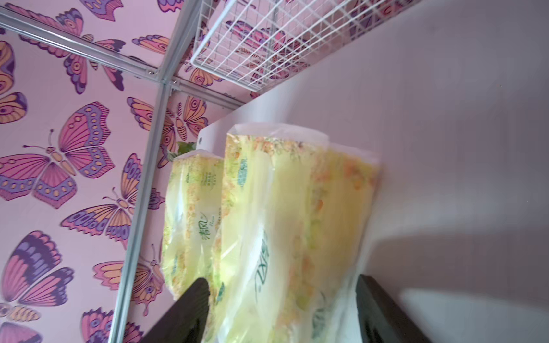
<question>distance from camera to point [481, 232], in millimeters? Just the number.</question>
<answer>69</answer>
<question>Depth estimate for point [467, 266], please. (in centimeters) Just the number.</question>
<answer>7.1</answer>
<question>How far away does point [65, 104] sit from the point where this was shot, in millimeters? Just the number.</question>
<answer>569</answer>
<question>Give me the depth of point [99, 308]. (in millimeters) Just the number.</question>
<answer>613</answer>
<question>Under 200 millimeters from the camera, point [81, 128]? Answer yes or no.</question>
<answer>No.</answer>
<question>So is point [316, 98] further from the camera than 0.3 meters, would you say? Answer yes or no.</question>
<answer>No.</answer>
